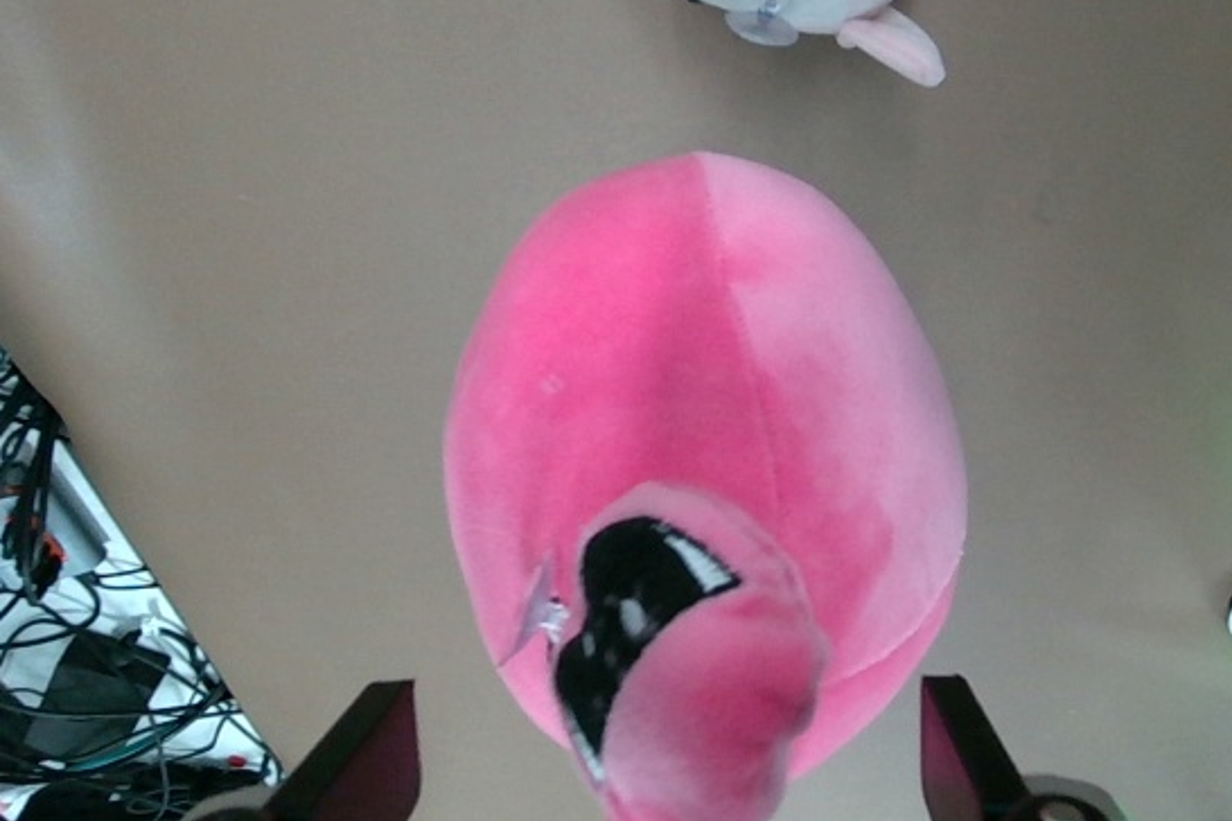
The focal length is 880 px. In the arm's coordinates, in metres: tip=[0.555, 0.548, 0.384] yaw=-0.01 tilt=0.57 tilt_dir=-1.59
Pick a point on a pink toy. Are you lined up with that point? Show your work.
Pink toy: pixel (705, 461)
Spot straight below the gripper: (670, 693)
Offset right in the picture ≈ 0.006 m
Offset up in the picture ≈ 0.016 m
Picture right, in the arm's axes = (cos(yaw), sin(yaw)) = (cos(-0.01), sin(-0.01)) = (1.000, -0.010)
Picture up, in the arm's axes = (-sin(yaw), cos(yaw)) = (0.010, 1.000)
Move = offset right × picture right + offset up × picture up = 0.006 × (1.000, -0.010) + 0.016 × (0.010, 1.000) = (0.006, 0.016) m
Target = tip + move = (0.555, 0.548) + (0.006, 0.016) = (0.561, 0.564) m
Distance to move = √(0.006² + 0.016²) = 0.017 m
Lined up (within 0.02 m)? 0.017 < 0.02, so yes
